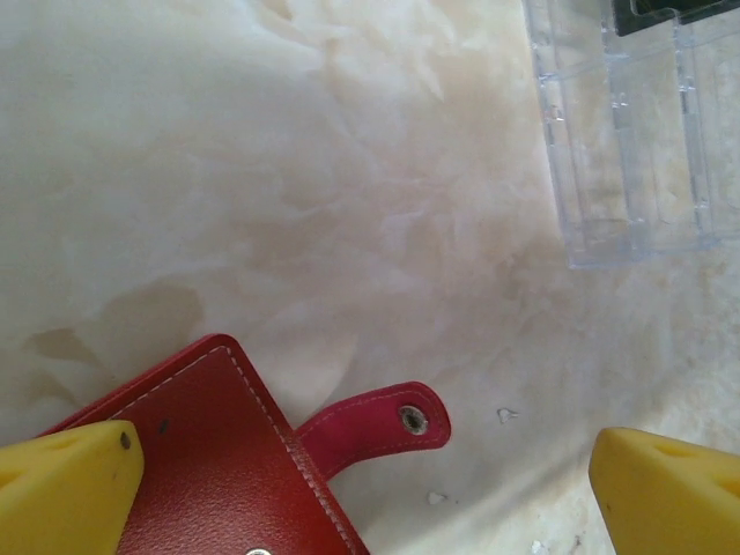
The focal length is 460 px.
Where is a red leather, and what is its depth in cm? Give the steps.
Pixel: (361, 428)
Edge pixels: (363, 393), (380, 454)
Apparent span = √((380 - 363)² + (454 - 393)²) = 63 px
Physical span ≈ 2.0 cm
Depth = focal length × physical span / apparent span = 460 × 2.0 / 63 = 14.6 cm
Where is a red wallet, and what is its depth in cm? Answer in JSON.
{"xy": [235, 480], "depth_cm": 11.8}
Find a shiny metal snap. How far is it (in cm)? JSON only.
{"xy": [414, 421], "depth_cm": 13.1}
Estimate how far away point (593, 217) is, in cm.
25.8
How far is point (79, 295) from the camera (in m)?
0.109
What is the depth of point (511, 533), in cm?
20.9
